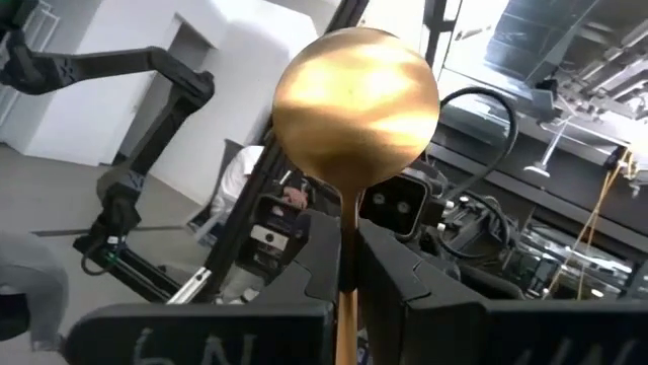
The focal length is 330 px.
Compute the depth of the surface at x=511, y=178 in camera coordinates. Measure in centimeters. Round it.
That's 412 cm.
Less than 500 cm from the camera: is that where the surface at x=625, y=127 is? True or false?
True.
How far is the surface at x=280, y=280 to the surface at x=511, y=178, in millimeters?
About 4712 mm.
